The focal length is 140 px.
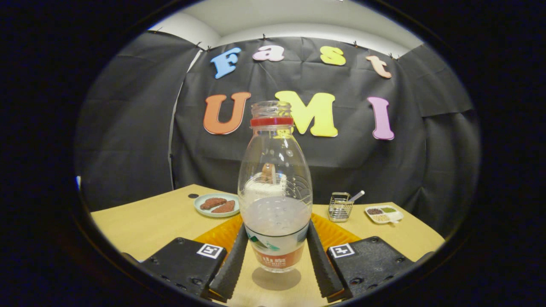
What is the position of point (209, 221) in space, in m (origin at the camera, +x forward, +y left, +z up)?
(0.376, 0.222, -0.235)

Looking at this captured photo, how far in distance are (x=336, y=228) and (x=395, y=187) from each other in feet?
2.711

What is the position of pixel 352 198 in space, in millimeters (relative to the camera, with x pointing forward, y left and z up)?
(403, -255, -151)

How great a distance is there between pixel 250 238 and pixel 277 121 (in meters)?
0.110

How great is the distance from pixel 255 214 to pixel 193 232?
0.379m

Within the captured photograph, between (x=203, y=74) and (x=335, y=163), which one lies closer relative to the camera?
(x=335, y=163)

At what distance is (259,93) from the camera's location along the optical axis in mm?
742

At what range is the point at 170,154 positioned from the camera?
82.6 cm

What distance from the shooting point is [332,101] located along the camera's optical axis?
0.669 meters

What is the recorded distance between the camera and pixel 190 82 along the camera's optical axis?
0.819m

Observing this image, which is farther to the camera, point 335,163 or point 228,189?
point 228,189

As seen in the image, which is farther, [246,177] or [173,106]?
[173,106]

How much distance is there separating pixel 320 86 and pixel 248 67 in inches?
20.87

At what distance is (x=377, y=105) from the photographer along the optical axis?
606mm

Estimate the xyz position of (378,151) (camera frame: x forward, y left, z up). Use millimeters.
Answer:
(611, -544, 45)

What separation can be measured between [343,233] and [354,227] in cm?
38.7

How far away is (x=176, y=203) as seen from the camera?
0.466m

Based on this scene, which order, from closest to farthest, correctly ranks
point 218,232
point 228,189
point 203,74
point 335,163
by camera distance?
1. point 218,232
2. point 335,163
3. point 228,189
4. point 203,74

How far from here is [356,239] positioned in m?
0.076

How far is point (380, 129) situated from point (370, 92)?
285mm

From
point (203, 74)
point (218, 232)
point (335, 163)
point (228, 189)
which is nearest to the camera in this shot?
point (218, 232)

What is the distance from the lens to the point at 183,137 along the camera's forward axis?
0.805m

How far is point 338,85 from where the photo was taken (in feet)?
2.203
